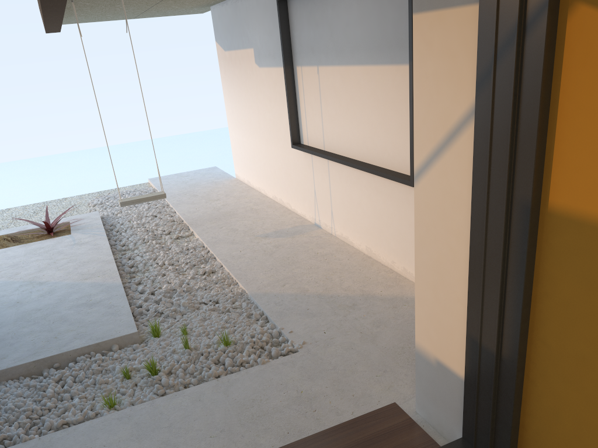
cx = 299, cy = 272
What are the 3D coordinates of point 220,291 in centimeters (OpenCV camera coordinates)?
(-60, 15, 393)

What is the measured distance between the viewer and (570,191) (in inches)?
54.0

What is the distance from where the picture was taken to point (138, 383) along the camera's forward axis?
9.69 ft

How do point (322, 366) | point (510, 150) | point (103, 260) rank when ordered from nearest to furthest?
point (510, 150) < point (322, 366) < point (103, 260)

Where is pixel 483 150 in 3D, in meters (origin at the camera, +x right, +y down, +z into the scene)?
(0.56, -0.38, 1.58)

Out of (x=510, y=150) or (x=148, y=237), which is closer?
(x=510, y=150)

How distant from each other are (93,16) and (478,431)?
6287 mm

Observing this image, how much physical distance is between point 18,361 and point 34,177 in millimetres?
11071

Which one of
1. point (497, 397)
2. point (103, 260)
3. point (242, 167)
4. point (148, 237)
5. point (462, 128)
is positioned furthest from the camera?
point (242, 167)

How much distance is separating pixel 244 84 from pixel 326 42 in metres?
2.24

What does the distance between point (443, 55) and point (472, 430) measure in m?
1.38

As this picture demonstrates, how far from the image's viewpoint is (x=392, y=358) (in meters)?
2.88

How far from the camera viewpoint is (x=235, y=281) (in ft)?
13.5

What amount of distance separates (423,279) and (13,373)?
2501 millimetres

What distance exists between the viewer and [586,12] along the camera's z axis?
47.7 inches

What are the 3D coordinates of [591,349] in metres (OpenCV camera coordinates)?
(0.82, 0.22, 1.44)

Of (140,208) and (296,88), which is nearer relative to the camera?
(296,88)

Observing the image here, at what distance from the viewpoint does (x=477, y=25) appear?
1524 millimetres

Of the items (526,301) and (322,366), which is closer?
(526,301)

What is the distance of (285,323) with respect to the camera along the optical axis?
3360 millimetres

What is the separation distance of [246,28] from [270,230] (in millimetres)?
2248

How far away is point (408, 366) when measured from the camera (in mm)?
2799

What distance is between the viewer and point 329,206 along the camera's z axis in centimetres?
473
